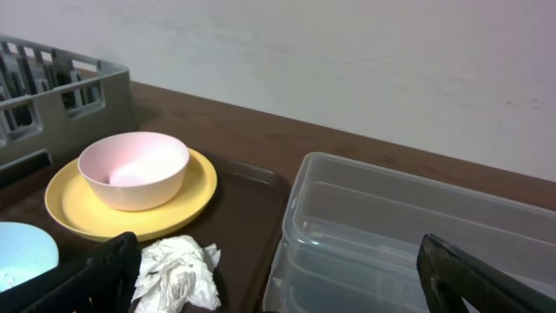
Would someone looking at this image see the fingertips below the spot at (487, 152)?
yes
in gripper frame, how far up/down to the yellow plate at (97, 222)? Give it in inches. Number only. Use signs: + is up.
-4.5
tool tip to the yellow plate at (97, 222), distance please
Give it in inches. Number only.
10.8
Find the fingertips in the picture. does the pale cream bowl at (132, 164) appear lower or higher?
higher
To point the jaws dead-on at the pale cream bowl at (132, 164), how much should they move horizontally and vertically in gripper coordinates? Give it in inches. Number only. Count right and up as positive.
[-7.4, -3.6]
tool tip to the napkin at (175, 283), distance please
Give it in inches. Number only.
6.6
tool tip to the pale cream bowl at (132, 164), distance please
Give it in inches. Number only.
12.9
